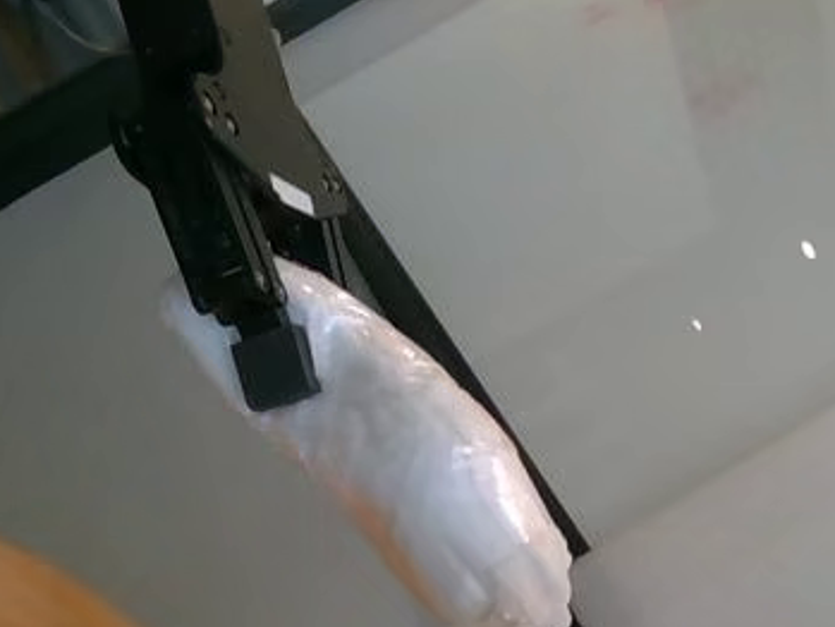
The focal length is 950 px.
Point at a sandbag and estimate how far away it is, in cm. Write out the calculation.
Pixel: (422, 463)
Opposite edges: (333, 489), (451, 376)
Size in the image = √((451 - 333)² + (489 - 376)²) = 163 px
Actual size ≈ 4.2 cm
Depth = focal length × actual size / size in the image = 950 × 4.2 / 163 = 24.5 cm
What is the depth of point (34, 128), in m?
2.12
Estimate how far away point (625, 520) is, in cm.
87.8
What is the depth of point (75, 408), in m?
1.45
